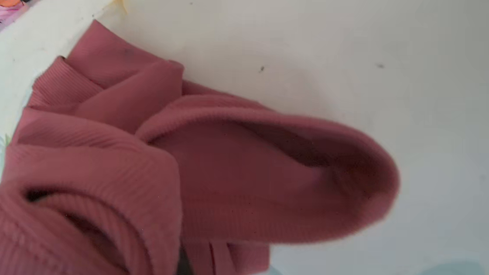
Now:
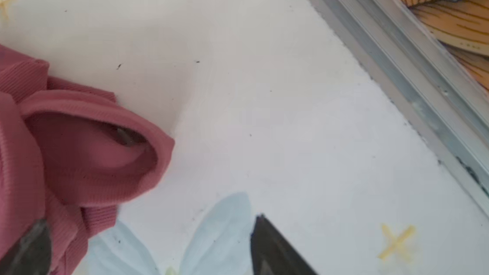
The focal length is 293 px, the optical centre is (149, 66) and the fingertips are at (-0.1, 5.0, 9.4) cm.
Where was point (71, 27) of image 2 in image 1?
[199, 22]
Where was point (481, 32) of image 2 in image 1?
out of view
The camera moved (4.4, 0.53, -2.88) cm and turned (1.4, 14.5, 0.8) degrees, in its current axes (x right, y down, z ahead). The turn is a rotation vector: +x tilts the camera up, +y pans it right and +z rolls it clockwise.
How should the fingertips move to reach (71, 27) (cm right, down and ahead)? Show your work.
In image 1: (199, 22)
Lens distortion: small
Corrected for the turn = (199, 22) rotated by (-1.4, -14.5, -0.8) degrees = (124, 30)
Parallax in x = 124 - 71 = 53 px
Pixels from centre = 124 - 149 = -25 px
Depth = (focal length · move right - pixels from centre · move ahead) / parallax = (293 · 4.4 - (-25) · (-2.88)) / 53 = (1289.2 - 72) / 53 = 1217.2 / 53 = 23.0 cm
Right of the camera ≈ -6.2 cm
Down from the camera ≈ -2.9 cm
From the fingertips = (right, down, depth) - fingertips = (-6.2, -2.9, 23.0) - (-0.1, 5.0, 9.4) = (-6.1, -7.9, 13.6) cm
Between the fingers? no
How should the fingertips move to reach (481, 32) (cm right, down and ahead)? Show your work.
In image 1: out of view, so can't triangulate
Depth ≈ 19.1 cm
Right of the camera = (x - centre x) · depth / focal length = (481 - 149) · 19.1 / 293 = 21.6 cm
Down from the camera = (y - centre y) · depth / focal length = (32 - 66) · 19.1 / 293 = -2.2 cm
From the fingertips = (right, down, depth) - fingertips = (21.6, -2.2, 19.1) - (-0.1, 5.0, 9.4) = (21.7, -7.2, 9.7) cm
Between the fingers? no
